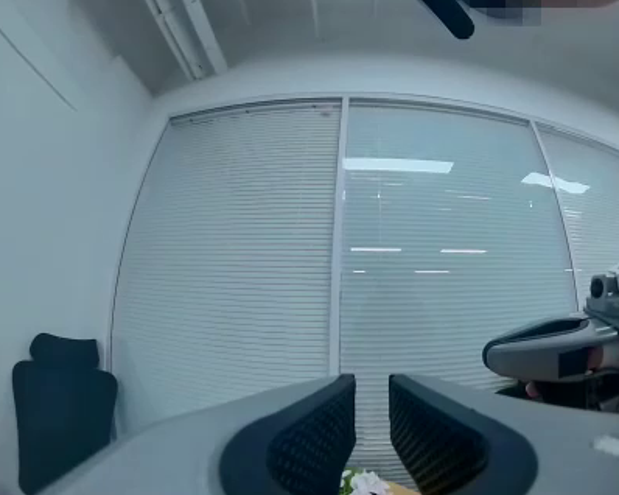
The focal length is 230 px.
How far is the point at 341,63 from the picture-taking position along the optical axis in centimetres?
123.4

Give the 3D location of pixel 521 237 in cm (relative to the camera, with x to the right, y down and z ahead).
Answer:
(90.4, -5.9, 75.3)

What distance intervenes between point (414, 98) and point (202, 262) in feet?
4.27

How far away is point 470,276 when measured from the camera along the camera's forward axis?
766 mm

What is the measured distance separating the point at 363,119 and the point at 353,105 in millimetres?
118

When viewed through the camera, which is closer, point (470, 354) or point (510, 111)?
point (470, 354)

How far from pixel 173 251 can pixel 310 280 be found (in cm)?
65.7

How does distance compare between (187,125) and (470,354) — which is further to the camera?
(187,125)

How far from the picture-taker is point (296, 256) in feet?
3.07

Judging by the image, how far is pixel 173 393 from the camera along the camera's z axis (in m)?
0.87

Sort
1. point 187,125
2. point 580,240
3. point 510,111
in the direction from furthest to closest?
point 187,125 > point 510,111 > point 580,240

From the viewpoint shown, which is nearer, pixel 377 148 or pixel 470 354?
pixel 470 354

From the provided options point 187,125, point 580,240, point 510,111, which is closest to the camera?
point 580,240

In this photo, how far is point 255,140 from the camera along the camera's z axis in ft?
3.82

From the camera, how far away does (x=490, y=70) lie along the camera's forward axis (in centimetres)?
106.2

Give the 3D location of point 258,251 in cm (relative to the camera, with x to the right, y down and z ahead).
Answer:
(-20.6, 1.5, 97.3)

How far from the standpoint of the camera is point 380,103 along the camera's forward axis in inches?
43.08

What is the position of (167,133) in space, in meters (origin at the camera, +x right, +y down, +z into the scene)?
(-0.886, -0.686, 1.323)

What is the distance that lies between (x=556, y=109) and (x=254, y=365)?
2.27m

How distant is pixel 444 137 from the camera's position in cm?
96.9

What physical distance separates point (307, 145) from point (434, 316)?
946 millimetres

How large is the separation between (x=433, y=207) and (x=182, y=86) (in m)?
1.80

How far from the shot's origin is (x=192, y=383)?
0.86 meters
